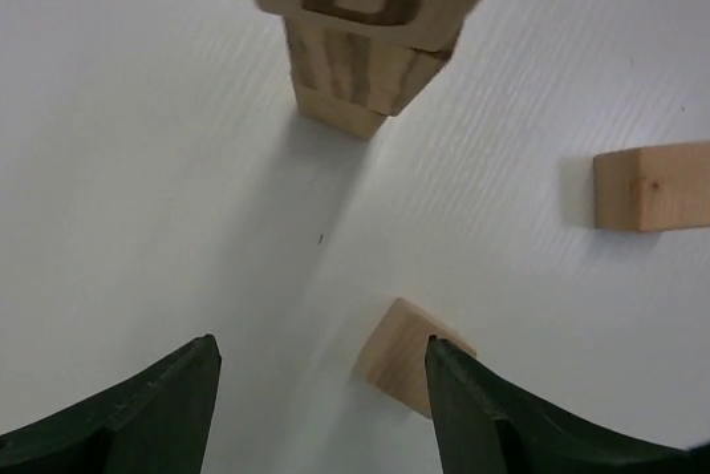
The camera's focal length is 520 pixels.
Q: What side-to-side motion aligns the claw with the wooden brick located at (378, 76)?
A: Around 1.4 cm to the right.
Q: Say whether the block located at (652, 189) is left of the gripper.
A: no
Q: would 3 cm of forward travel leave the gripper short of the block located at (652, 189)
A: yes
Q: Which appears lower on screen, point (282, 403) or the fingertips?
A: Point (282, 403) is lower in the shot.
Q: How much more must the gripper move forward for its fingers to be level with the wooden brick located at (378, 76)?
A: Something like 1.8 cm.
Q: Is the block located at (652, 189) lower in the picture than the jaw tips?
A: No.
